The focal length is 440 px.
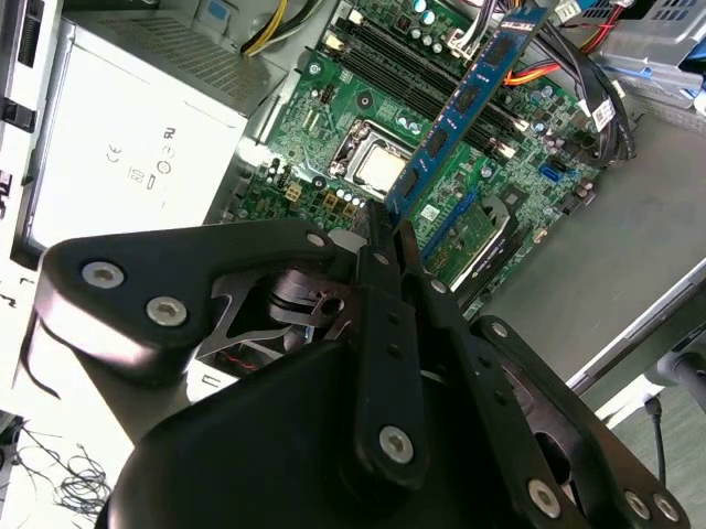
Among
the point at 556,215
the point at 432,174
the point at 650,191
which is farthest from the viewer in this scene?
the point at 556,215

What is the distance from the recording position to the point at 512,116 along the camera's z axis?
1.045 ft

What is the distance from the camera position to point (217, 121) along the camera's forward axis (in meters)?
0.195

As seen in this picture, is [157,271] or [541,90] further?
[541,90]

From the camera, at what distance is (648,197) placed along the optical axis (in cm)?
30.3

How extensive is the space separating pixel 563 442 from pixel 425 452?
0.163 feet

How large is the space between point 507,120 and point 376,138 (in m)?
0.098

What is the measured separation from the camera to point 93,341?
69 millimetres

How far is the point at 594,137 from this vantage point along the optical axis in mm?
337

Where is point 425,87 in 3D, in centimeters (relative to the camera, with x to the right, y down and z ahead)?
(5.4, -12.6, 31.7)

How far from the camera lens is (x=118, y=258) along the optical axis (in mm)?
78

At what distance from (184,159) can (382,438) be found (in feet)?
0.583

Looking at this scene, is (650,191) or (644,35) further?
(650,191)

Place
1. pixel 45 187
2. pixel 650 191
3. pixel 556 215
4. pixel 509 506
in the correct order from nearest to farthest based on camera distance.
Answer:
pixel 509 506
pixel 45 187
pixel 650 191
pixel 556 215

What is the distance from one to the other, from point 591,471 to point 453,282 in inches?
9.37

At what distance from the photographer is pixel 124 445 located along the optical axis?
2.61 inches

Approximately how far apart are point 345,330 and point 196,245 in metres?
0.038

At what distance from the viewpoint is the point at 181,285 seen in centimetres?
8.0

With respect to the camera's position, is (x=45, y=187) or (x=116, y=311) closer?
(x=116, y=311)

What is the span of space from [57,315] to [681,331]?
29.3cm

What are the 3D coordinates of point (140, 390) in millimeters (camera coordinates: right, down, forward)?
(-35, 21, 72)

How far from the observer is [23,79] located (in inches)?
6.97

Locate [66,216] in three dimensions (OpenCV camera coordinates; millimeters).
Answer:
(-144, -22, 218)
